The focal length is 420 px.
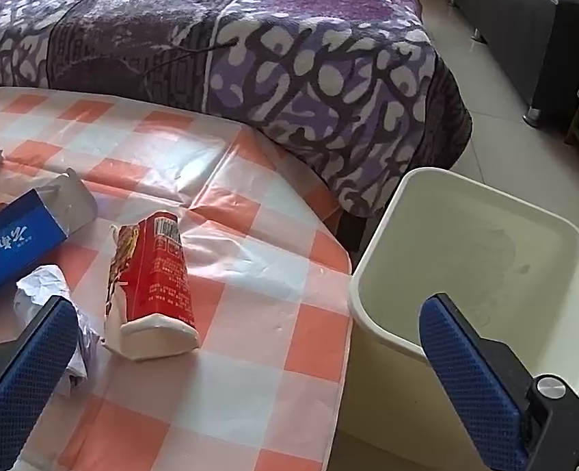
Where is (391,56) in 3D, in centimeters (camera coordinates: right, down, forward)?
(12.4, -20.7, 45.5)

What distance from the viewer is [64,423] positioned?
22.0 centimetres

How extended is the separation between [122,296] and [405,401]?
253 mm

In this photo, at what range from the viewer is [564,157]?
0.955m

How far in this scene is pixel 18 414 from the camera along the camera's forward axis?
0.071 m

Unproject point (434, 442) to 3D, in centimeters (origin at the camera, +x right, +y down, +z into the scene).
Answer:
(15.5, 22.1, 38.9)

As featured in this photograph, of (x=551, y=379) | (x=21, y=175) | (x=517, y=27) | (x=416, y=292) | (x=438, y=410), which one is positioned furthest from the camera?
(x=517, y=27)

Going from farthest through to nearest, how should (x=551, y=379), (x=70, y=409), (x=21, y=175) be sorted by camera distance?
(x=21, y=175)
(x=70, y=409)
(x=551, y=379)

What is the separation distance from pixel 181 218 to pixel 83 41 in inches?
13.71

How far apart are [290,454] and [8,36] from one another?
2.230 ft

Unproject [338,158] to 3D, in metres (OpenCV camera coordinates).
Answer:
(0.060, -0.093, 0.507)

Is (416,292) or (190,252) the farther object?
(416,292)

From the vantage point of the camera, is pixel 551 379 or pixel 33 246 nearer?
pixel 551 379

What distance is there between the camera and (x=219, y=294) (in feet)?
0.984

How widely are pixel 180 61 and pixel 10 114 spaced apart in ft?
0.790

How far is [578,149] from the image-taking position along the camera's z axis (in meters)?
0.997

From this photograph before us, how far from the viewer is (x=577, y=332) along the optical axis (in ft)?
1.008

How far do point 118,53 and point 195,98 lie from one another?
5.06 inches

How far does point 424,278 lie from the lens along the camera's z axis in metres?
0.514

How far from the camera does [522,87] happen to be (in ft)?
3.434

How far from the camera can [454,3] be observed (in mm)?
1960

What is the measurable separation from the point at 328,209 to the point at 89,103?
338 millimetres

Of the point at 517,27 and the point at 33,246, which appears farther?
the point at 517,27
